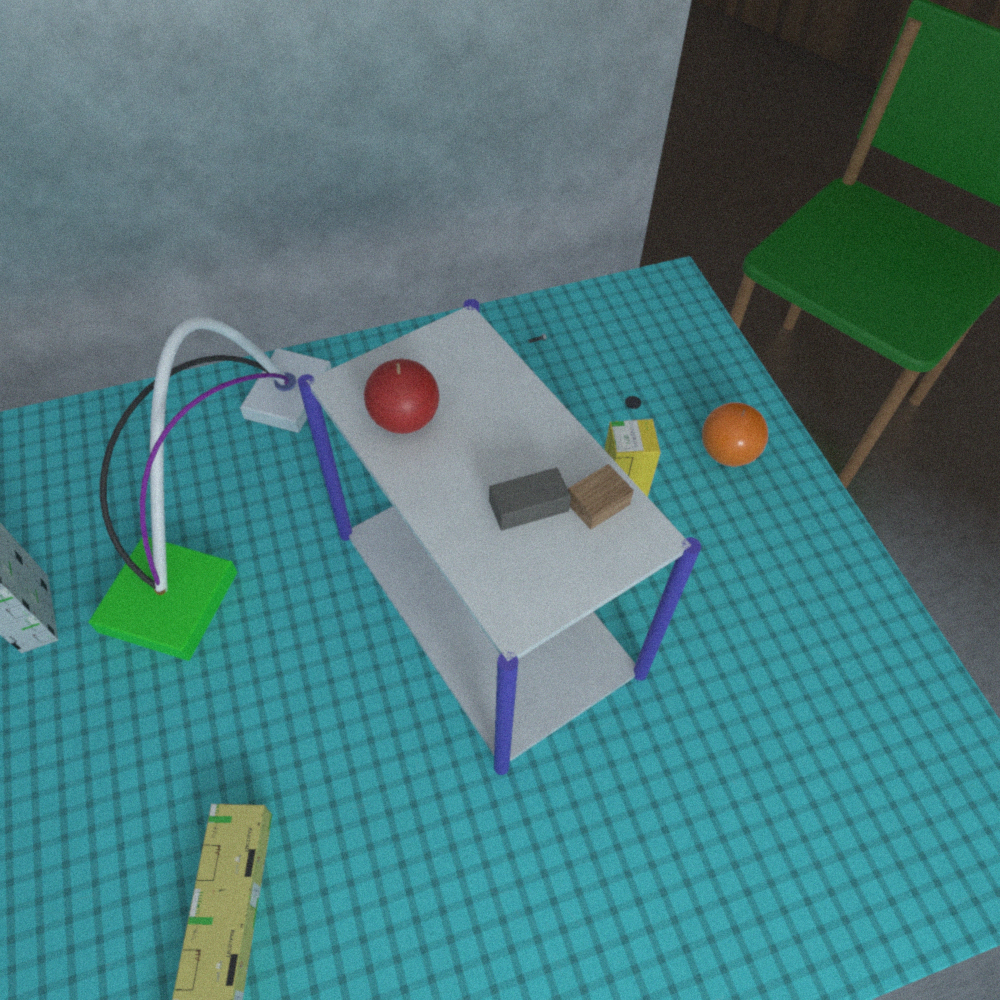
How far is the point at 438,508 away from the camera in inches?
27.51

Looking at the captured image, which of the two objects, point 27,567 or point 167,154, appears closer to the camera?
point 27,567

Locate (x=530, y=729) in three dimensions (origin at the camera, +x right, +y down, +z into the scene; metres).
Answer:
(0.031, 0.233, 0.867)

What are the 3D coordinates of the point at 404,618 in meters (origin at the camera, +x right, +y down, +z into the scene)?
(-0.104, 0.130, 0.933)

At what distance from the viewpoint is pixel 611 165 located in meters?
1.29

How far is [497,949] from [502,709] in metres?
0.24

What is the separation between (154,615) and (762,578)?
67.2 cm

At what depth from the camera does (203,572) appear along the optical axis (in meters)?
0.94

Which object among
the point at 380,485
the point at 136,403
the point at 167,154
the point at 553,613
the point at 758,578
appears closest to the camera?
the point at 553,613

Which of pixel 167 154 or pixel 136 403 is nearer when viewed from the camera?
pixel 136 403

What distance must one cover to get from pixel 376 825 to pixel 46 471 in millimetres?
599

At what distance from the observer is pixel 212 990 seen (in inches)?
28.00

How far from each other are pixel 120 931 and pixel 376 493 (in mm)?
513

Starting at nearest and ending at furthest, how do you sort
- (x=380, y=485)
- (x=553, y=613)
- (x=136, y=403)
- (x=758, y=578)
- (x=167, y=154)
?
(x=553, y=613), (x=380, y=485), (x=136, y=403), (x=758, y=578), (x=167, y=154)

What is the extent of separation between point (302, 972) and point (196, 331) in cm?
90.5

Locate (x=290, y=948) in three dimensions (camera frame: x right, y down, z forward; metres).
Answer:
(-0.187, 0.401, 0.763)

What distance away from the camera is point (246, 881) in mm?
757

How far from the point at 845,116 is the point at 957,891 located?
274.7 cm

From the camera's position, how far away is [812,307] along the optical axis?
5.655 feet

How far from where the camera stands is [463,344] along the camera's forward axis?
79.9 cm

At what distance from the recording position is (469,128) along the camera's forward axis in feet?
3.81

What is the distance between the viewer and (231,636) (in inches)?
36.47
